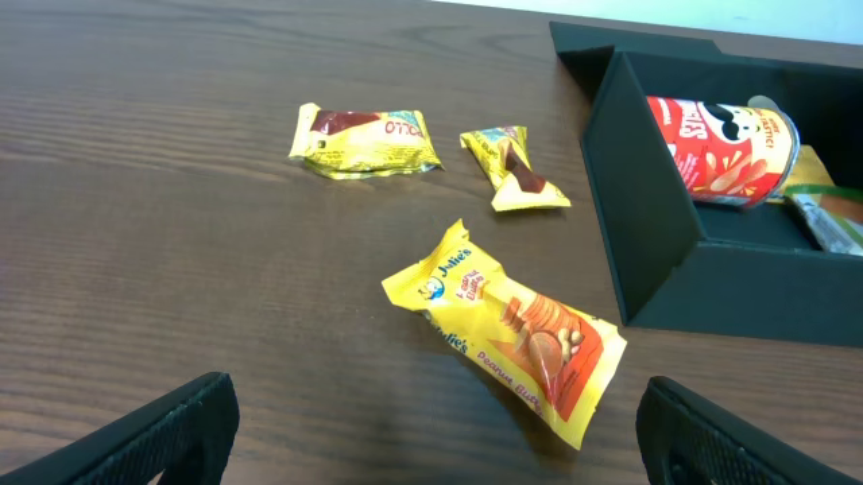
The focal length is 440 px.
Turn the photo upside down with a half-turn. Is the green packet near (828,204) then to the right or left of the yellow Apollo cake packet near (352,143)? Answer in JSON.
Answer: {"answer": "left"}
Shifting my gaze from the yellow Apollo cake packet near (352,143) to the green packet near (828,204) in this shot, do my eyes move right or left? Answer in JSON.
Answer: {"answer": "right"}
